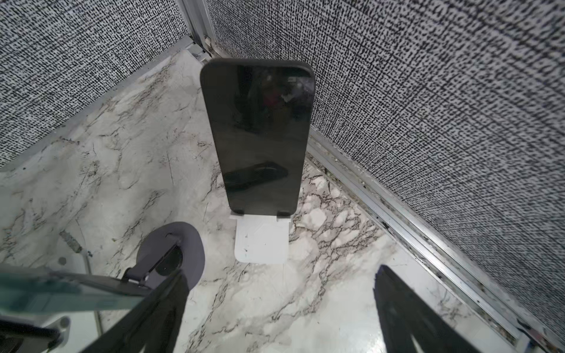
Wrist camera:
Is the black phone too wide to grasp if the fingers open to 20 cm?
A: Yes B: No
B
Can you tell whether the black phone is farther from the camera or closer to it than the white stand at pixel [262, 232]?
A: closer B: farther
A
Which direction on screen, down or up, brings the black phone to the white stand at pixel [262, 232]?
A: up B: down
B
